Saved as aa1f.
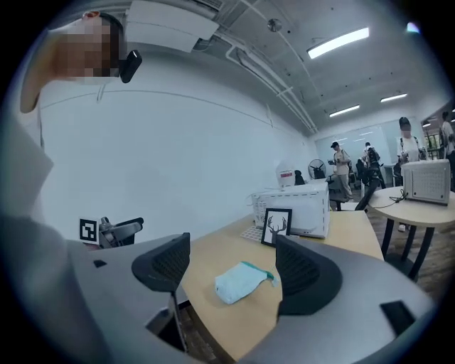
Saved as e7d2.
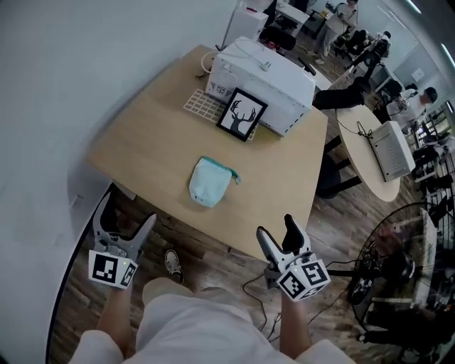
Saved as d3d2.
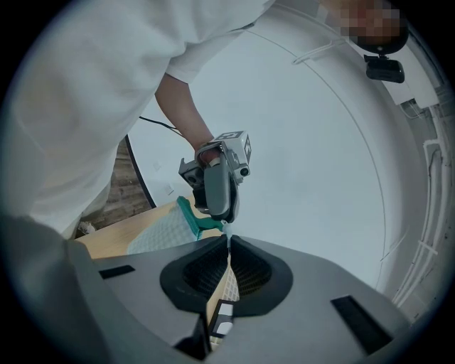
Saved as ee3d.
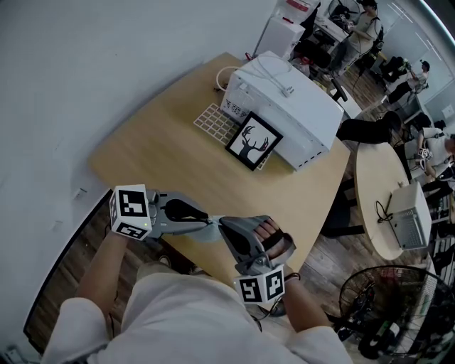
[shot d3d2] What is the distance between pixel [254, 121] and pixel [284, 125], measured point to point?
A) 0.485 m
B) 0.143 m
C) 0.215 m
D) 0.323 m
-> C
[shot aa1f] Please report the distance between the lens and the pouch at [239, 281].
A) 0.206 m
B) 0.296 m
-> B
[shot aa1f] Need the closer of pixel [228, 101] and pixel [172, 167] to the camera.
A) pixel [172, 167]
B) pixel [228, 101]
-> A
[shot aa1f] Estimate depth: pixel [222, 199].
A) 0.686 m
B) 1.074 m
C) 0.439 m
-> B
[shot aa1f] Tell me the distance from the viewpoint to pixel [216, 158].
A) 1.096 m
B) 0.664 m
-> A
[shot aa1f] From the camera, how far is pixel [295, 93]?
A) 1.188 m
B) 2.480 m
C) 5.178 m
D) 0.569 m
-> B
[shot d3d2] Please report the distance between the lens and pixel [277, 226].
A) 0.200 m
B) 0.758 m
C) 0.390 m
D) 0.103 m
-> B
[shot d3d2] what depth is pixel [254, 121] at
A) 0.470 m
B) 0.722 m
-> B
